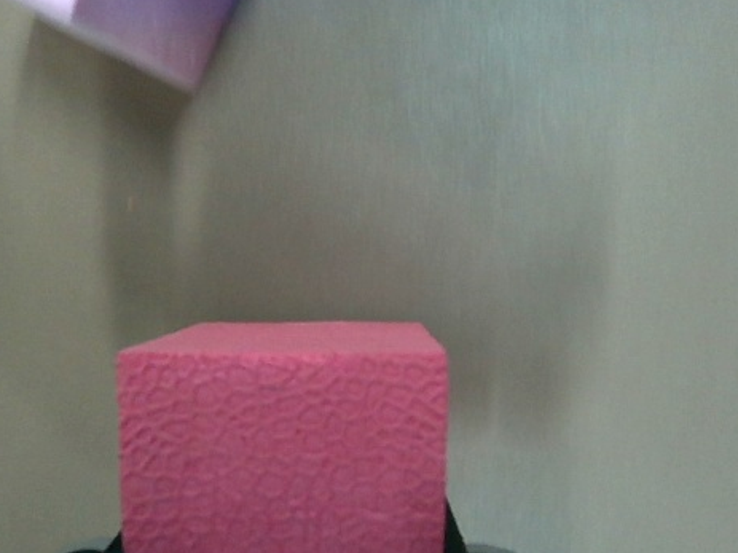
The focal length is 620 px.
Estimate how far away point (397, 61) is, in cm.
17.3
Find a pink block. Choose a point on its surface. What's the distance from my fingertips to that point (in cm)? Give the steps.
Where the fingertips would meet: pixel (300, 528), depth: about 16.4 cm
Pink block: pixel (282, 443), depth: about 10.4 cm
Forward = object depth - fingertip depth = 10.4 - 16.4 = -6.0 cm
Right of the fingertips: about 0.1 cm
Down from the fingertips: about -3.7 cm
Total distance = sqrt(forward^2 + right^2 + down^2) = sqrt((-6.0)^2 + 0.1^2 + (-3.7)^2) = 7.0 cm
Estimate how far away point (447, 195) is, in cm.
17.3
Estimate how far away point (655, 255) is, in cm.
16.5
